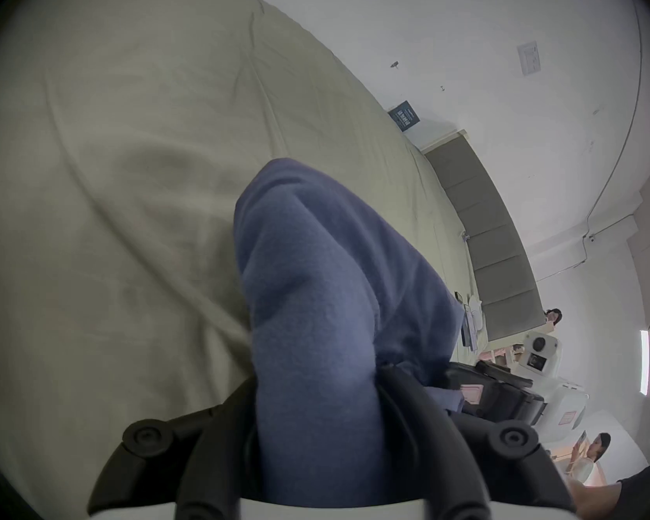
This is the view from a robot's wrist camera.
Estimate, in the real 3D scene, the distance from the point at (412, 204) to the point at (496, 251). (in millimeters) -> 700 mm
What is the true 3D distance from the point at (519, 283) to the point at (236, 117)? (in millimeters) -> 1122 mm
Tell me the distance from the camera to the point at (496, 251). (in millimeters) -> 831 mm
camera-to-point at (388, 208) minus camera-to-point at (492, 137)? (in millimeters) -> -753 mm
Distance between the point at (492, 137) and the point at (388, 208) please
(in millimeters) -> 1517 mm
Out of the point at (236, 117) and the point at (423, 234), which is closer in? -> The point at (236, 117)
